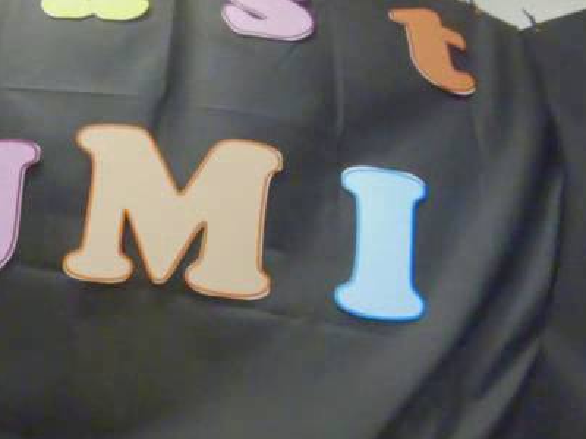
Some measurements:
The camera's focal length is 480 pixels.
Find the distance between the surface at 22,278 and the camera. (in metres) 0.716 metres.
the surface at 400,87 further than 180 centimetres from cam No.
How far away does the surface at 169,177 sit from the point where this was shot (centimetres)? 81.5 centimetres.
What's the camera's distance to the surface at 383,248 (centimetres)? 88.1 centimetres.
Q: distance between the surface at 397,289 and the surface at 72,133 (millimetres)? 661 millimetres.
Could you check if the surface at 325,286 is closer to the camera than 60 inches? Yes.
